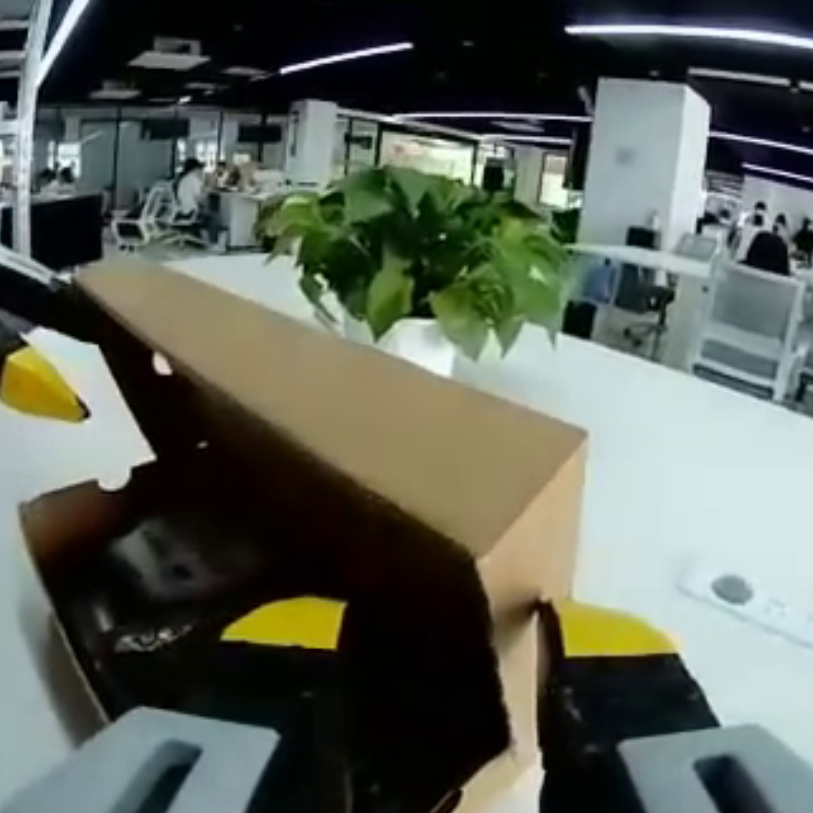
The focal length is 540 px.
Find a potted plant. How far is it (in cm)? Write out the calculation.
Pixel: (436, 264)
Opposite edges: (268, 227), (561, 307)
Span in the image = sqrt((561 - 268)**2 + (307 - 227)**2) = 304 px
Actual span ~ 36.3 cm
Distance from the camera = focal length * actual span / span in the image = 540 * 36.3 / 304 = 64.5 cm
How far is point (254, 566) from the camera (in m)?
0.284
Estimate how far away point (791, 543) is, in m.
0.443
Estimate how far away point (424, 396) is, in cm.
12.6
